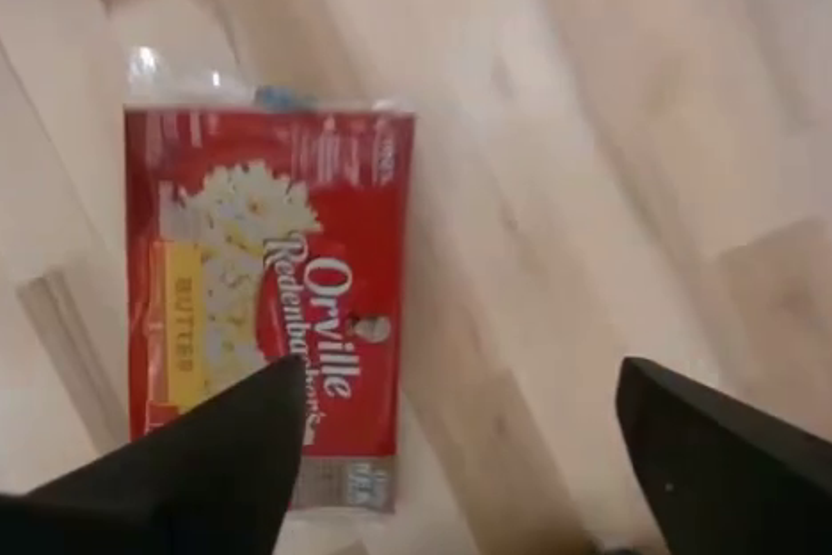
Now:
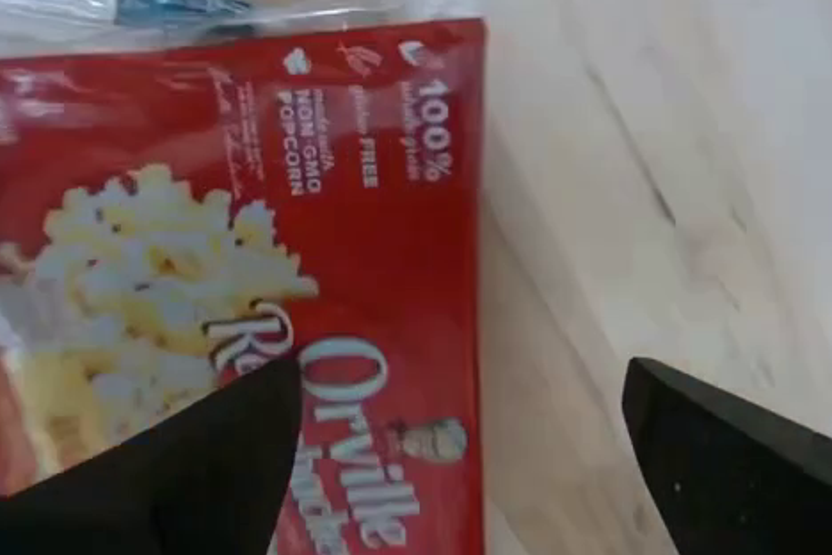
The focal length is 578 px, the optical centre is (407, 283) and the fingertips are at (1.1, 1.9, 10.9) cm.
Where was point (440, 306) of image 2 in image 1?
[381, 249]
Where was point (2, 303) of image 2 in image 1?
[172, 216]
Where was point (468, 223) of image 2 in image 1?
[399, 208]
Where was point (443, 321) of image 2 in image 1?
[383, 257]
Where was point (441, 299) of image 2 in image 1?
[383, 246]
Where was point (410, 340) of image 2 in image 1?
[365, 265]
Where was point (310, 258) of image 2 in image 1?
[321, 214]
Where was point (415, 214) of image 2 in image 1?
[373, 200]
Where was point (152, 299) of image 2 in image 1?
[242, 224]
